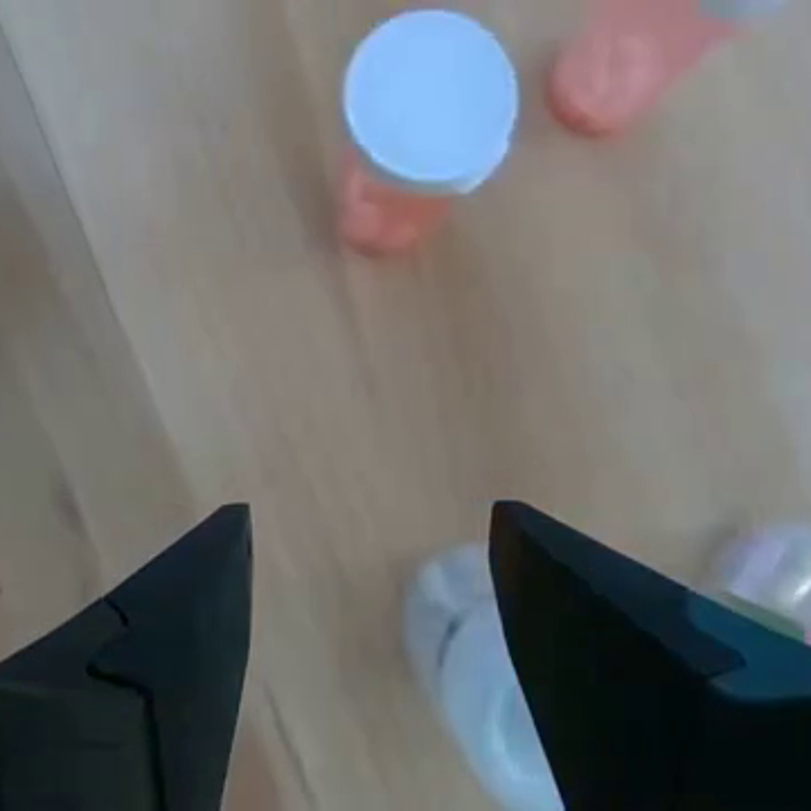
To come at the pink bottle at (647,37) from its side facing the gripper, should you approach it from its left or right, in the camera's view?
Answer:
Left
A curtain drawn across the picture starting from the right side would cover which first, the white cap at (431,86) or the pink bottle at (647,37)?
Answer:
The pink bottle
